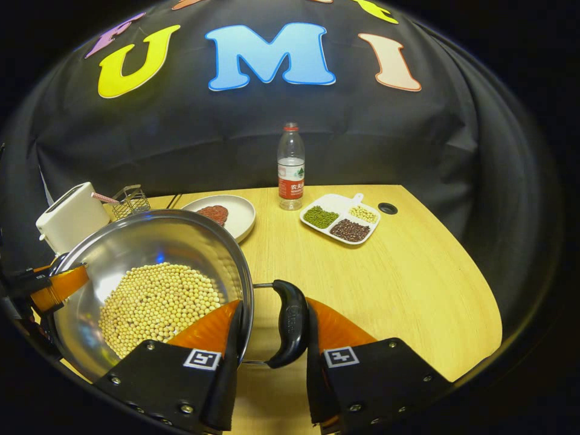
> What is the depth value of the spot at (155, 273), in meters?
Approx. 0.203 meters
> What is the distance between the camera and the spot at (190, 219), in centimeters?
Approx. 20.7 centimeters
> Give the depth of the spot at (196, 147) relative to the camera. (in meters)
Approx. 0.488 meters
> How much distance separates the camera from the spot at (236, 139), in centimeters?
Approx. 49.4 centimeters
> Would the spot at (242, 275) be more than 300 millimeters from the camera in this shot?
No
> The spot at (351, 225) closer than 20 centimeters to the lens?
No
